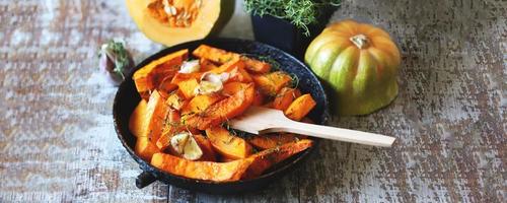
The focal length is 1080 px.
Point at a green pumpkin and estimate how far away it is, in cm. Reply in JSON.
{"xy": [356, 66], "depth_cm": 130.4}
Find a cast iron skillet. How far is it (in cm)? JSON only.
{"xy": [232, 45], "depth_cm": 136.6}
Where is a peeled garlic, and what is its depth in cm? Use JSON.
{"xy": [211, 83], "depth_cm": 125.0}
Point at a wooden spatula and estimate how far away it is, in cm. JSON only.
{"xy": [288, 125], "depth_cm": 122.8}
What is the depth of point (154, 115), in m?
1.242
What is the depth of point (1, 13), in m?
1.489
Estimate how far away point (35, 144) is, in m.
1.310
